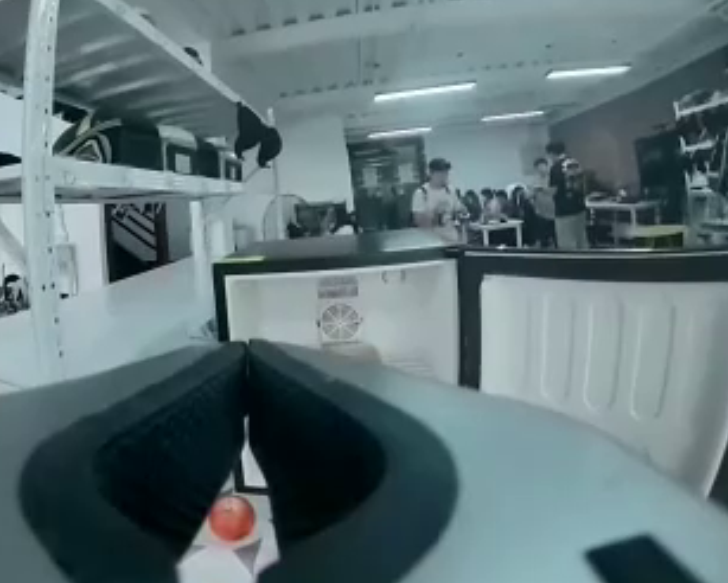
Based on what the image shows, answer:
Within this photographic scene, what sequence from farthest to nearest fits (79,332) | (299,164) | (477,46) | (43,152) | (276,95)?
(299,164) > (276,95) > (477,46) > (79,332) > (43,152)

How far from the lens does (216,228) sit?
234.8cm

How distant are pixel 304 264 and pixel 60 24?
0.840 meters

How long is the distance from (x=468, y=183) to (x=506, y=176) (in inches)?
24.71

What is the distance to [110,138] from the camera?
78.4 centimetres

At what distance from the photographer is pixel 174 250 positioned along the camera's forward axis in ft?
15.987

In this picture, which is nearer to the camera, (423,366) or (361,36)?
(423,366)

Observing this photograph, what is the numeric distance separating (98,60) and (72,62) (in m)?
0.089

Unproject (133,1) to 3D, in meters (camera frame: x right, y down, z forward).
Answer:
(-1.275, -1.657, 1.316)

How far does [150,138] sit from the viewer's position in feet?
3.183

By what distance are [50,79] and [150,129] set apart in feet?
2.137

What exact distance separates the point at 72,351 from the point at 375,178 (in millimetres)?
5070

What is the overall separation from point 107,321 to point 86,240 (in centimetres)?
352.7

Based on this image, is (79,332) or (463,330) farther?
(79,332)

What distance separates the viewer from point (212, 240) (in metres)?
2.372

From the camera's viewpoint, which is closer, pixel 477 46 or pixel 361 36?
pixel 361 36

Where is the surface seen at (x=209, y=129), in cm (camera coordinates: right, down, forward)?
(-90.8, -95.9, 186.5)

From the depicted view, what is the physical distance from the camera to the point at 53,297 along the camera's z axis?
45.5 centimetres

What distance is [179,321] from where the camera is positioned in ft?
3.155

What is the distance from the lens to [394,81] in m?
4.289

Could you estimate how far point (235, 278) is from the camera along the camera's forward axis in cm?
58.2

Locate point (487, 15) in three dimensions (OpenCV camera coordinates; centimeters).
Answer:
(122.4, -219.8, 253.8)

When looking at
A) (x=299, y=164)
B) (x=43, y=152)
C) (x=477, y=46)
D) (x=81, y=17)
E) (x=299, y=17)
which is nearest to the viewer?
(x=43, y=152)
